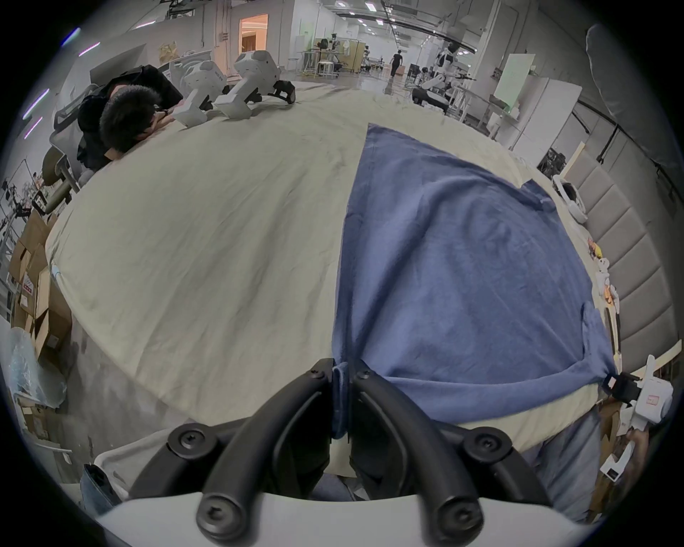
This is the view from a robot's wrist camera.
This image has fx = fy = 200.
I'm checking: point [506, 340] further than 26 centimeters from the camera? nope
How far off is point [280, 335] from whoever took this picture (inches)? 5.5 inches or so.
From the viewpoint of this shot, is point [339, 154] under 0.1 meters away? nope
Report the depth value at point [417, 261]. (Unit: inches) 7.3 inches, roughly.
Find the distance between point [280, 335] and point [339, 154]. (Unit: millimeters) Around 263 millimeters, point to point.
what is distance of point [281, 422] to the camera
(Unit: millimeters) Its depth is about 55 millimeters.
